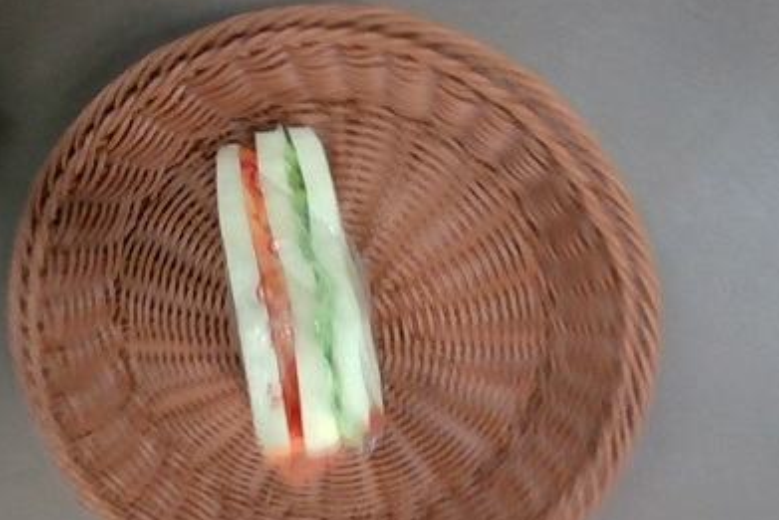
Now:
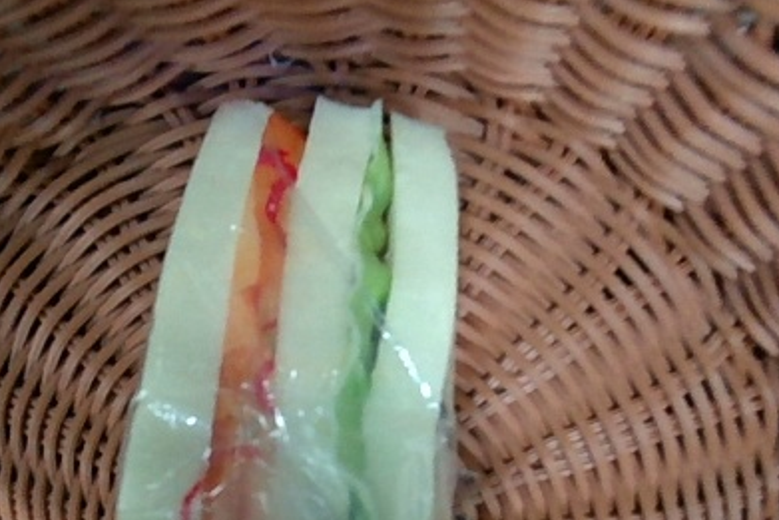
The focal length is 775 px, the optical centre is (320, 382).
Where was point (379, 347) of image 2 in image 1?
[309, 219]
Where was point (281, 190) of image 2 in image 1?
[253, 175]
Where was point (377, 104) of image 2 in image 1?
[279, 127]
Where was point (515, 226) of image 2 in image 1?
[361, 153]
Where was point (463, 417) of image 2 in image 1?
[374, 247]
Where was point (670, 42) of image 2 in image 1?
[379, 63]
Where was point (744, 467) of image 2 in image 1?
[506, 220]
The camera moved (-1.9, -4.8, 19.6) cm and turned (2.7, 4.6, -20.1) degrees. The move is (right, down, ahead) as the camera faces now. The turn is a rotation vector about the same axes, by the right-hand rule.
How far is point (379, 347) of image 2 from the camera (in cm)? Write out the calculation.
Match in image 1: (309, 219)
Lens distortion: small
Corrected for the turn = (309, 219) rotated by (-2.7, -4.6, 20.1) degrees = (298, 251)
Disparity in y = 251 - 347 = -96 px
Pixels from centre = 251 - 382 = -131 px
Depth = (focal length * move down - pixels from centre * move ahead) / disparity = (775 * (-4.8) - (-131) * 19.6) / (-96) = (-3720 - (-2567.6)) / (-96) = -1152.4 / (-96) = 12.0 cm
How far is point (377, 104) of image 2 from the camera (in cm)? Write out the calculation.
Match in image 1: (279, 127)
Lens distortion: small
Corrected for the turn = (279, 127) rotated by (-2.7, -4.6, 20.1) degrees = (302, 156)
Disparity in x = 302 - 377 = -75 px
Pixels from centre = 302 - 320 = -18 px
Depth = (focal length * move right - pixels from centre * move ahead) / disparity = (775 * (-1.9) - (-18) * 19.6) / (-75) = (-1472.5 - (-352.8)) / (-75) = -1119.7 / (-75) = 14.9 cm
